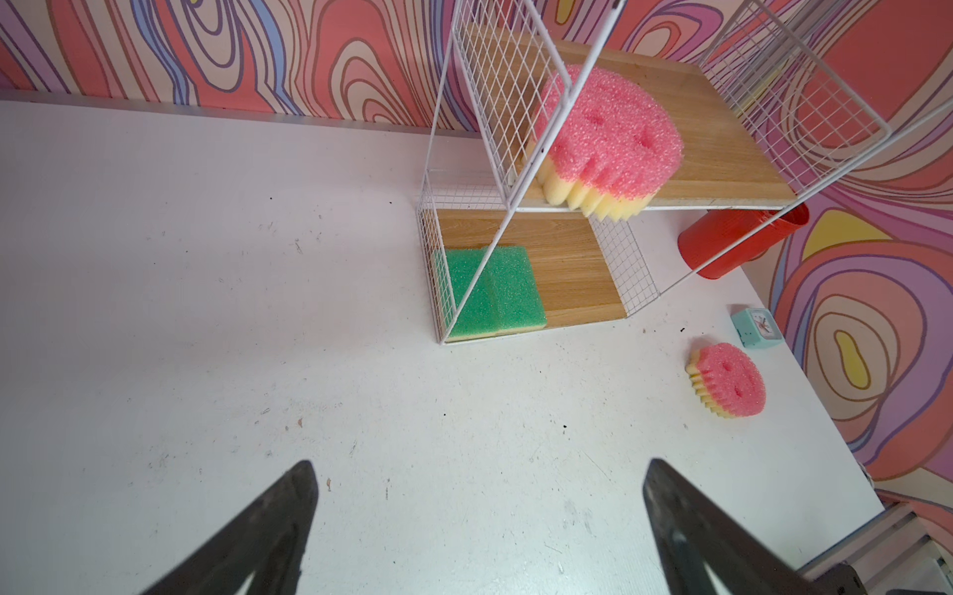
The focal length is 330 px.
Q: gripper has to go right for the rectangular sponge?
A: yes
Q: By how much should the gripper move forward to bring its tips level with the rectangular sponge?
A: 31.3 cm
